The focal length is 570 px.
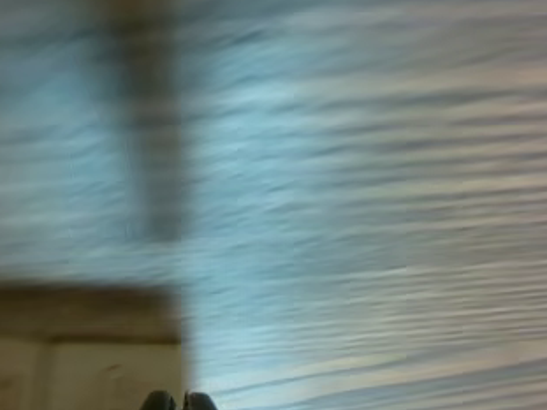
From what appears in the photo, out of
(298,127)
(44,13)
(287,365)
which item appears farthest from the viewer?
(287,365)

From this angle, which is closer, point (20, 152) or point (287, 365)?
point (20, 152)

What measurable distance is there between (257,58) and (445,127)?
0.033 m

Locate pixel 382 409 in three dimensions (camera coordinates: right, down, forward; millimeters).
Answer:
(29, 56, 162)

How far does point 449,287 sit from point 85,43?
0.294 ft

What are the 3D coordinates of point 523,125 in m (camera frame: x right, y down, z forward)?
(0.039, -0.012, 0.098)

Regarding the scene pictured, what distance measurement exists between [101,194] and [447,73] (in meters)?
0.056

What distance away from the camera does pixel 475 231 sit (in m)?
0.115

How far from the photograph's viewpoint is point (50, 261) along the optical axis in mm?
102

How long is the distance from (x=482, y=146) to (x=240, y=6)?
0.048m

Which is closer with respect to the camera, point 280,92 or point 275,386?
point 280,92

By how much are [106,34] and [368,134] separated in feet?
0.142

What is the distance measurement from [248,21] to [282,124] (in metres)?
0.018

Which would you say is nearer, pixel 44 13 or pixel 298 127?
pixel 44 13

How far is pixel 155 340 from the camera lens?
12.4 centimetres

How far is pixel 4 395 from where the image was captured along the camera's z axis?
0.105 m

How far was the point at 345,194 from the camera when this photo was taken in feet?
0.335

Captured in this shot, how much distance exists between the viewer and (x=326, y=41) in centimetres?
8.1

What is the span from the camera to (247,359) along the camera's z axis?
0.136 metres

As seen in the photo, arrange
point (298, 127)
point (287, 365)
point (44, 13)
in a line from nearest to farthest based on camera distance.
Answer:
point (44, 13)
point (298, 127)
point (287, 365)

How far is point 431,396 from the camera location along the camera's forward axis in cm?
16.1

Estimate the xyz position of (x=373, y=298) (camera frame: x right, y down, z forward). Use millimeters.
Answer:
(20, 20, 125)

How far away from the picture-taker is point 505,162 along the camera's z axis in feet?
0.338
